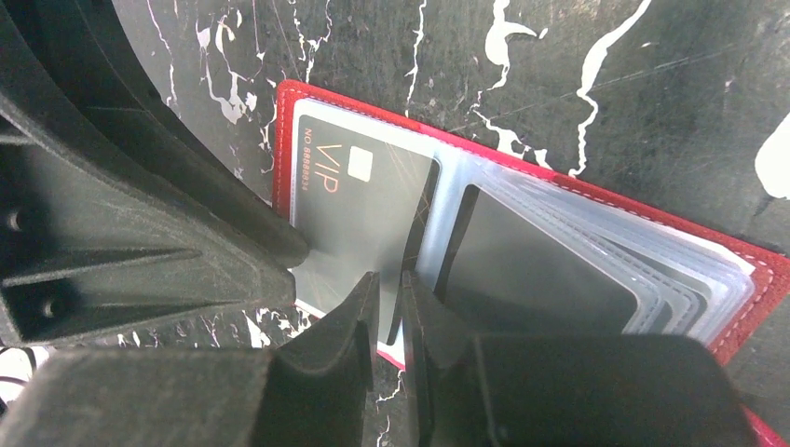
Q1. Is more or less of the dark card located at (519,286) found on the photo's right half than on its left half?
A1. more

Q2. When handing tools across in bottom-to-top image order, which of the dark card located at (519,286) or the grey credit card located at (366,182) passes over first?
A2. the dark card

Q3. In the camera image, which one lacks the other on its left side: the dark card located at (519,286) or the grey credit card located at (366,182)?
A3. the grey credit card

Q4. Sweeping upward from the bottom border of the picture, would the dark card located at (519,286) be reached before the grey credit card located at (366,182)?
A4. yes

